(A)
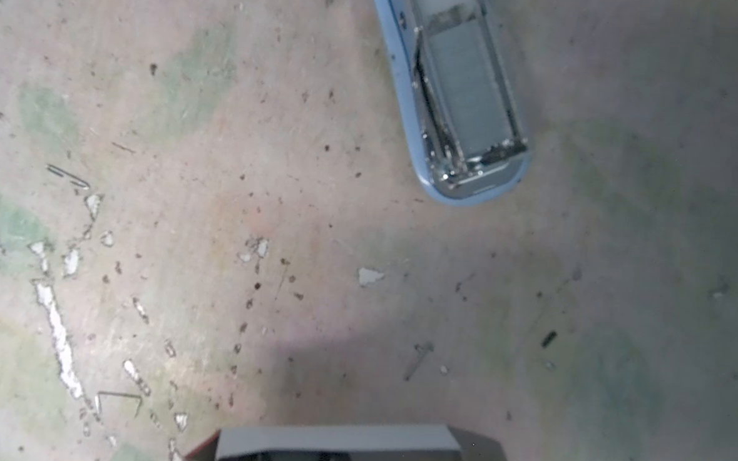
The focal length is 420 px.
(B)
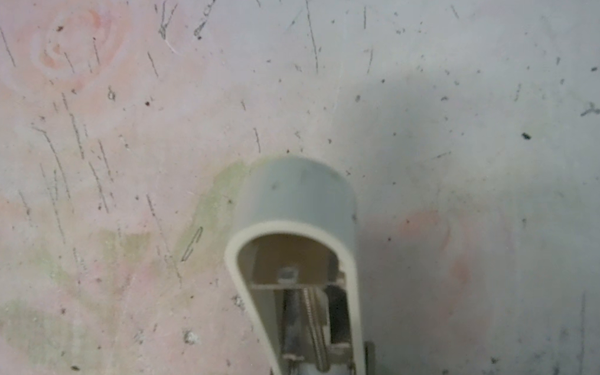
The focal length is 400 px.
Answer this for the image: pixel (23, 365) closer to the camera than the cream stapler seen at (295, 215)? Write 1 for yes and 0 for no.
0
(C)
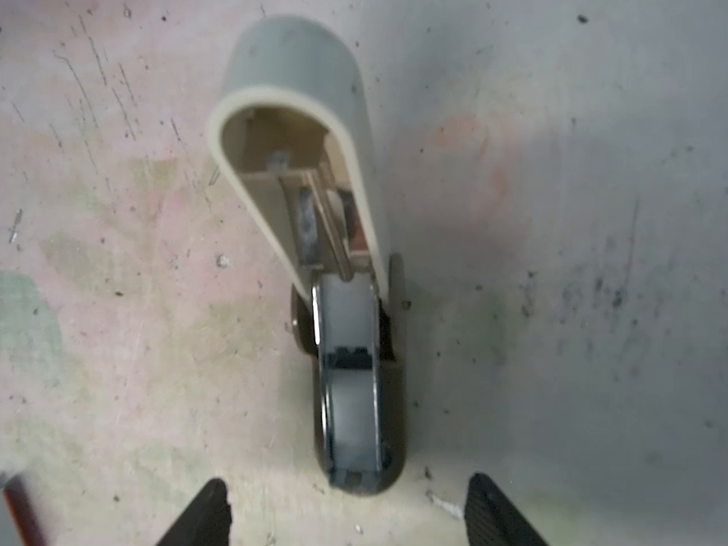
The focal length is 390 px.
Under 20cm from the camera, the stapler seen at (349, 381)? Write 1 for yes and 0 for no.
1
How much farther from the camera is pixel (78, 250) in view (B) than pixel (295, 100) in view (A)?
3.4cm
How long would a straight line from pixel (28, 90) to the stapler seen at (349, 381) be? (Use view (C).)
approx. 15.5cm
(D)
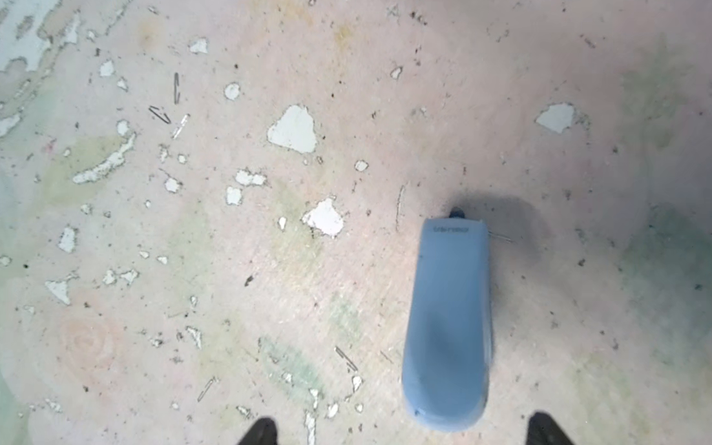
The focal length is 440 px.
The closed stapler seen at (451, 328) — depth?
approx. 12.5cm
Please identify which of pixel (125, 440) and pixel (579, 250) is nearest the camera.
pixel (579, 250)
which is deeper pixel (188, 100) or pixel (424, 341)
pixel (188, 100)
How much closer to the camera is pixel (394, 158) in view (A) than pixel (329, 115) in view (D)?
5.7cm
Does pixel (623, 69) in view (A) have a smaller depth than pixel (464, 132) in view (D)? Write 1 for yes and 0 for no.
1
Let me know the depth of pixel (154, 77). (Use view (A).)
approx. 10.3cm
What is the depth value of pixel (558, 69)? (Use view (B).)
approx. 12.9cm
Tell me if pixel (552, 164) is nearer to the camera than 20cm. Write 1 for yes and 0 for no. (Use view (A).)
1
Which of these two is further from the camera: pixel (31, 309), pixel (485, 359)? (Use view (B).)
pixel (31, 309)
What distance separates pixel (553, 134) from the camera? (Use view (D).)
approx. 14.6cm
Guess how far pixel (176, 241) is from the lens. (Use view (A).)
approx. 10.8cm
